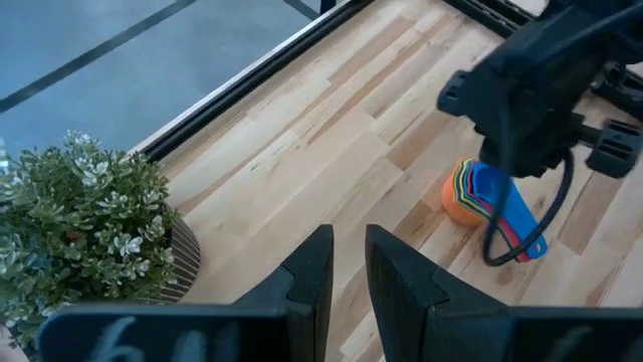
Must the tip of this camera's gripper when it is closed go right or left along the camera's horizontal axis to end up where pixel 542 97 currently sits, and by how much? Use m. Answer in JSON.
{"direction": "right", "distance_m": 0.136}

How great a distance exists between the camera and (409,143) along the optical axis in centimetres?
52.2

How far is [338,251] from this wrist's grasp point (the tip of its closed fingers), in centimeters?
34.2

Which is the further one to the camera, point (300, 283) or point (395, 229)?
point (395, 229)

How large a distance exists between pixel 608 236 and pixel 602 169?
0.880 feet

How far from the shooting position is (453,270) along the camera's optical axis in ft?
1.451

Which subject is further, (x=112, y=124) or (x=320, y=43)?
(x=112, y=124)

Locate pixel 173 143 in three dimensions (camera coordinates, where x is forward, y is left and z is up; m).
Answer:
(0.482, 0.223, 0.060)

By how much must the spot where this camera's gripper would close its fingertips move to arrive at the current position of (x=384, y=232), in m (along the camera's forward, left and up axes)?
(-0.012, -0.008, 0.004)

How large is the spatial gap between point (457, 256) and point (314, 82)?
0.357 metres

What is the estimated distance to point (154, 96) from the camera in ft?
5.027

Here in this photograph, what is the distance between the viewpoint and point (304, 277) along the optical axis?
69mm

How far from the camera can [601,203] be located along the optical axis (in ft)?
1.638

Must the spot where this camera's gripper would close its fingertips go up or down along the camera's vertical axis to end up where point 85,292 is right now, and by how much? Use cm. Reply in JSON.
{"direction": "down", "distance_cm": 6.7}

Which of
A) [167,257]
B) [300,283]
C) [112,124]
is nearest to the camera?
[300,283]

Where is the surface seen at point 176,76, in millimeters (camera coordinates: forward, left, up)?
(1584, 721, 522)

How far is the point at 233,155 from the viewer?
491 millimetres

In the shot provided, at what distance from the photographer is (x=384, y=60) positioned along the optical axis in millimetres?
590

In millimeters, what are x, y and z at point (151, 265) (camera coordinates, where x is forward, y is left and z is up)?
(272, 145, -69)

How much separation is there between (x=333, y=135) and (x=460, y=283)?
46.1 cm

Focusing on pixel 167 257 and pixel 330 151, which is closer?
pixel 167 257

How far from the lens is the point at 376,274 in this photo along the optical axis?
9.0cm

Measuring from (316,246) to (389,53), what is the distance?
1.917 feet

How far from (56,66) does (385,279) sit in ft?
6.799

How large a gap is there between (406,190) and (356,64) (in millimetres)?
250

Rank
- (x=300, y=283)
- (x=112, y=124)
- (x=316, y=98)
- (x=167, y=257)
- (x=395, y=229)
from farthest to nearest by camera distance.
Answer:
1. (x=112, y=124)
2. (x=316, y=98)
3. (x=395, y=229)
4. (x=167, y=257)
5. (x=300, y=283)

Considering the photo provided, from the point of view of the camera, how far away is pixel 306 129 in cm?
51.9
